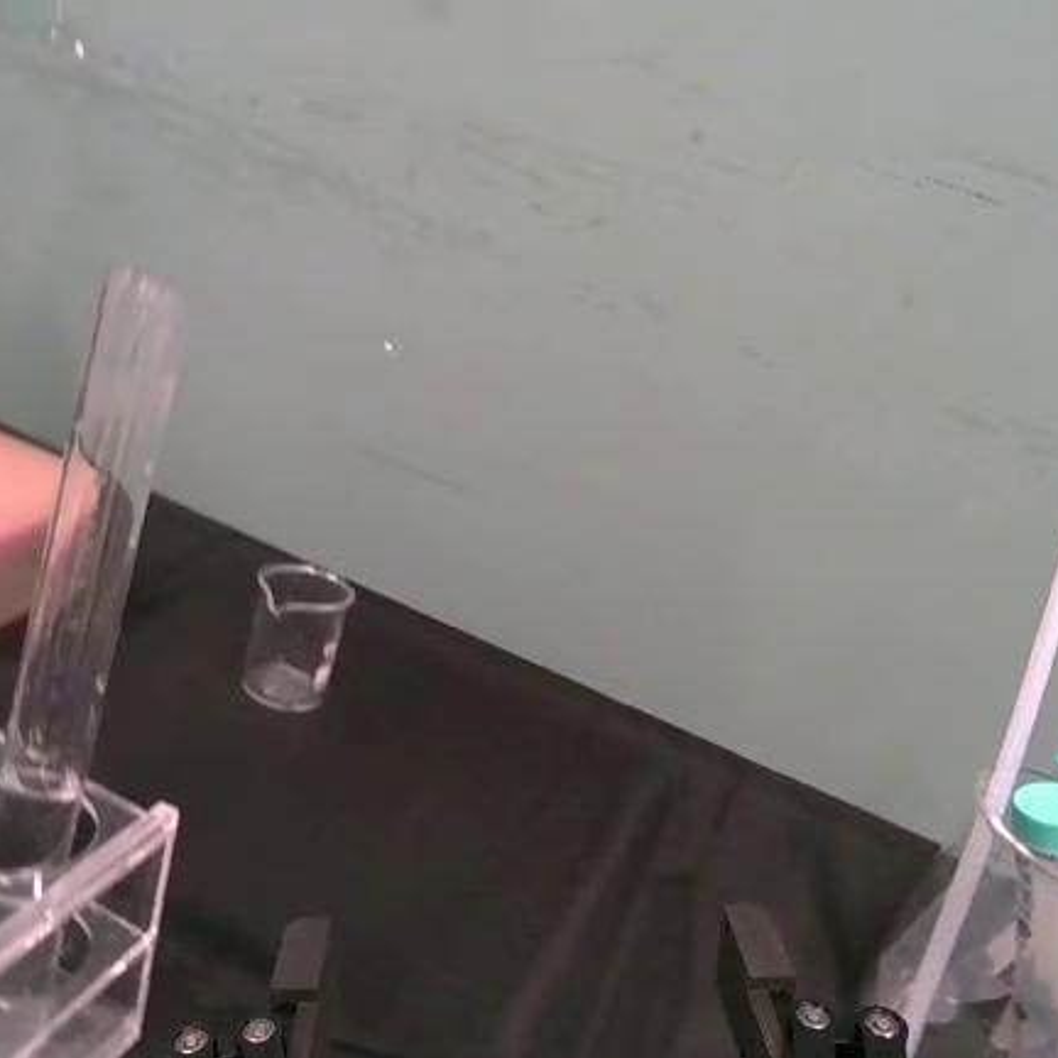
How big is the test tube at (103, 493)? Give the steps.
Physical span ≈ 13.1 cm
Edges: (20, 867), (152, 279)
Apparent span = √((152 − 20)² + (867 − 279)²) = 603 px
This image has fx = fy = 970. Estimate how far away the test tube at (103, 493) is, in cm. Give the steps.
Depth = focal length × physical span ÷ apparent span = 970 × 13.1 ÷ 603 = 21.1 cm
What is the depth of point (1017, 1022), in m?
0.288
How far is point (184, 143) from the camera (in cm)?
76.7
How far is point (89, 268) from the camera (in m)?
0.837
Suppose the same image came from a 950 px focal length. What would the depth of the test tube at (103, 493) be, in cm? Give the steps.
Depth = focal length × physical span ÷ apparent span = 950 × 13.1 ÷ 603 = 20.6 cm
